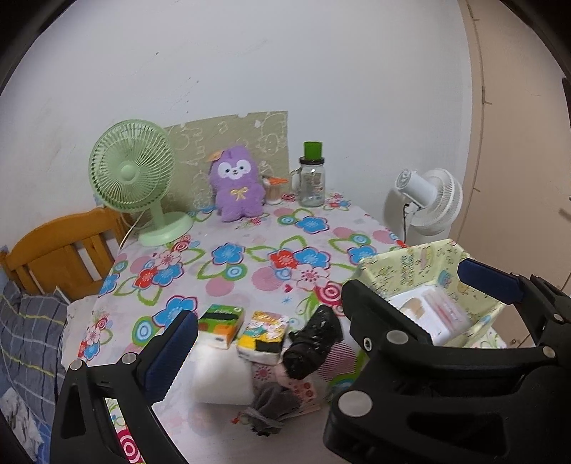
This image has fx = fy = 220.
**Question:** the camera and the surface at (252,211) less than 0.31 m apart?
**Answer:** no

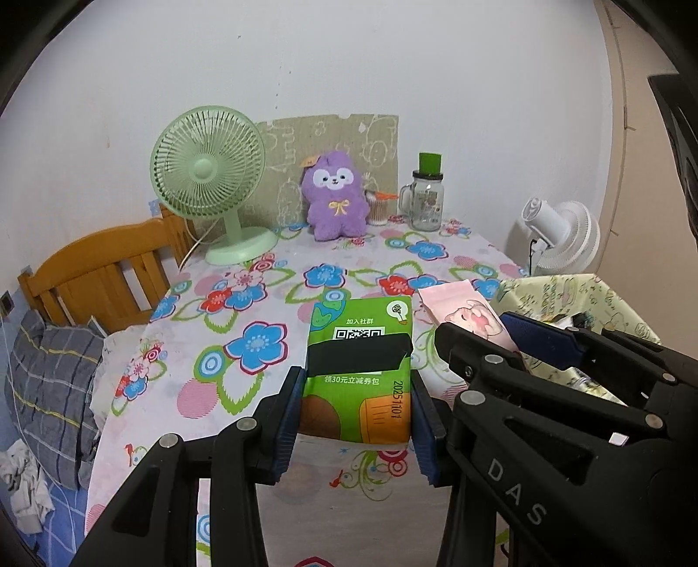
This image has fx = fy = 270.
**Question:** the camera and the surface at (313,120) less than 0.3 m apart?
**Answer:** no

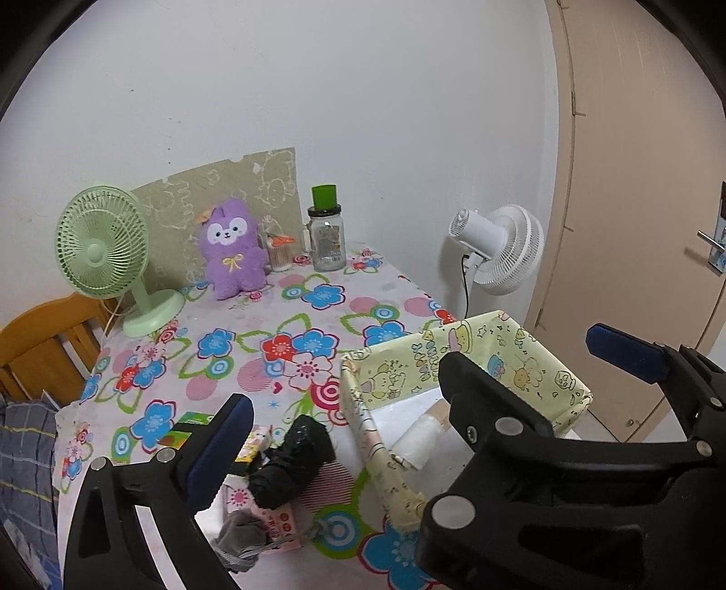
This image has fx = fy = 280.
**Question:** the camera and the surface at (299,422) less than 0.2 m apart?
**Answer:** no

